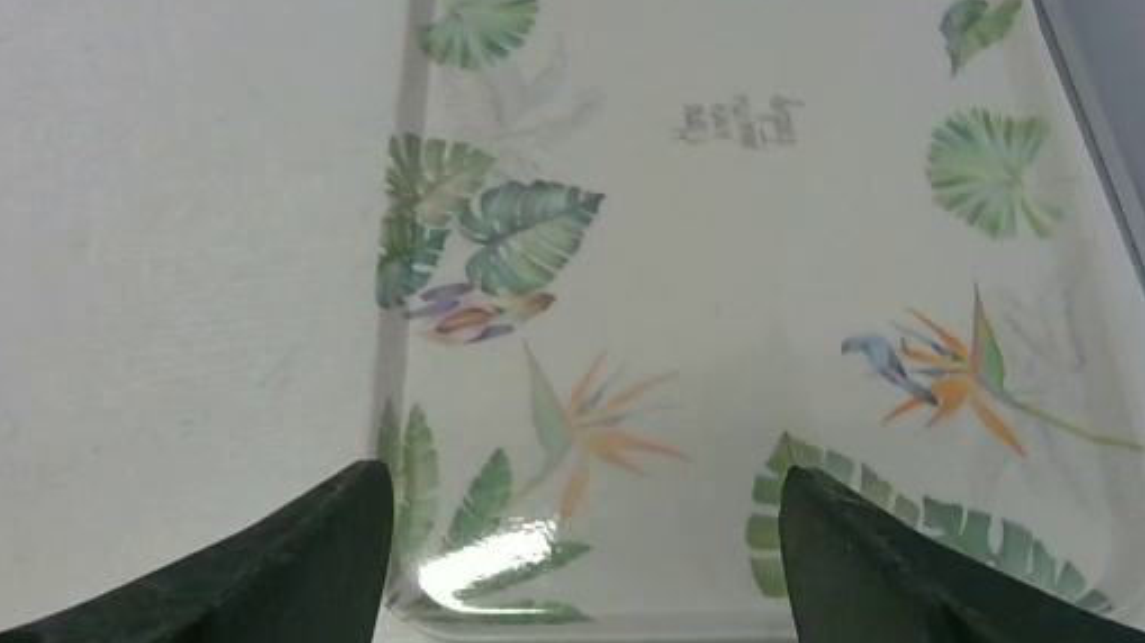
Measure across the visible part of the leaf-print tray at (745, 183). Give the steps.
Physical size ≈ 32.8 cm
Edges: (383, 238), (1119, 238)
Size in pixels = 1119 - 383 = 736 px
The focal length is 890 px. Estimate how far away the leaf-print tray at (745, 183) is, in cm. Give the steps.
Depth = focal length * physical size / size in pixels = 890 * 32.8 / 736 = 39.7 cm
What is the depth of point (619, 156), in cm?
40.7
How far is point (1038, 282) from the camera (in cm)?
38.5
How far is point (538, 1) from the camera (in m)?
0.444
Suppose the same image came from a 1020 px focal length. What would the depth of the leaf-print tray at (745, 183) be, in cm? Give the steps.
Depth = focal length * physical size / size in pixels = 1020 * 32.8 / 736 = 45.5 cm
